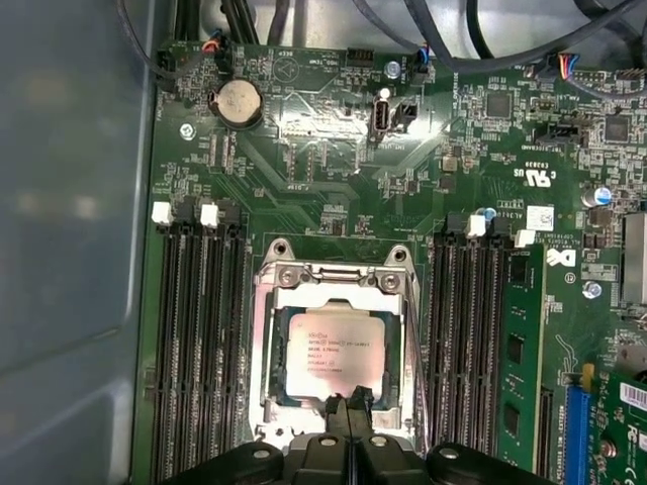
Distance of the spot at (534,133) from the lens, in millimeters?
It's 192 mm away.
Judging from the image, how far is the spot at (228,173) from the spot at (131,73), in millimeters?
I get 58 mm.
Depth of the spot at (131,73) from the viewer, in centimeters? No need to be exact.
Approximately 17 cm.
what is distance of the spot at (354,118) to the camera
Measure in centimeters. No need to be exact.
Looks like 19 cm.
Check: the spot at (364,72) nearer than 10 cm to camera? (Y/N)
N
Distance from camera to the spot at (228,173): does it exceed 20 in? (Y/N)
N
